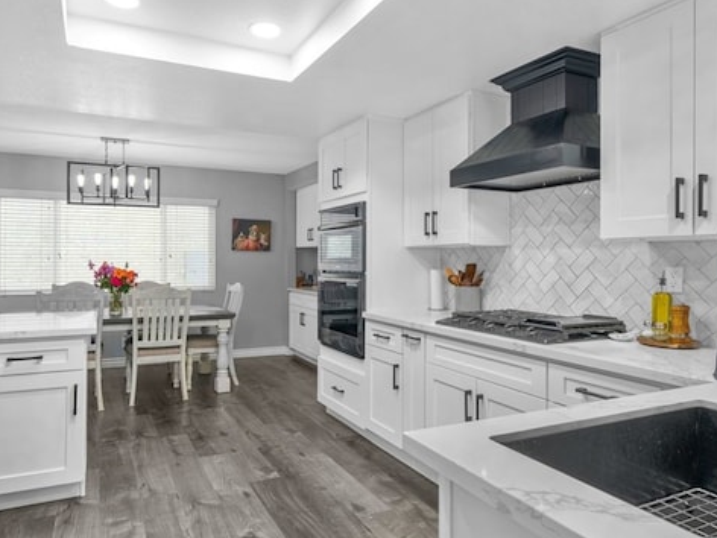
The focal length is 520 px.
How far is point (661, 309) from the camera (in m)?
2.104
